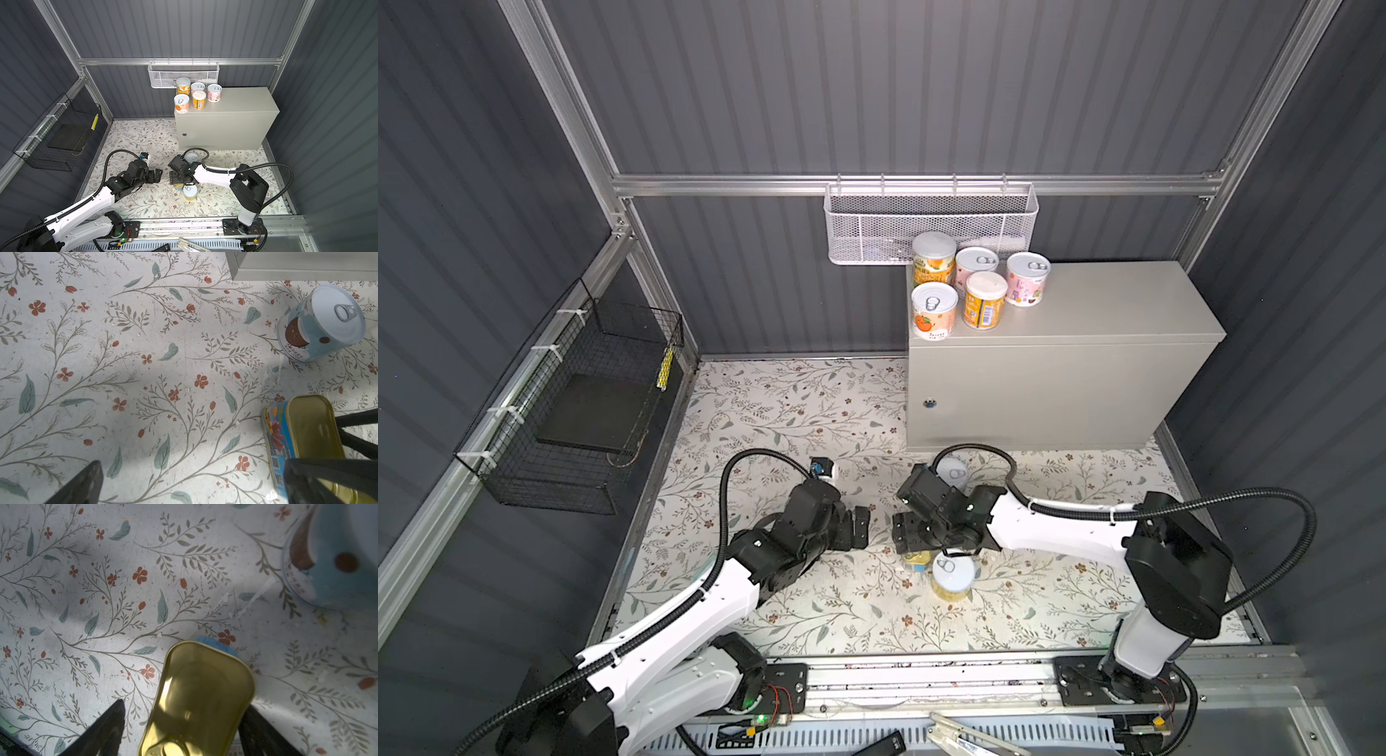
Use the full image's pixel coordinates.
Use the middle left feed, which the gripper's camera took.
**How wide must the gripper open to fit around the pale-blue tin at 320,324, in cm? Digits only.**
6.7

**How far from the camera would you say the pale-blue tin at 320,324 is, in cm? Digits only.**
20.1

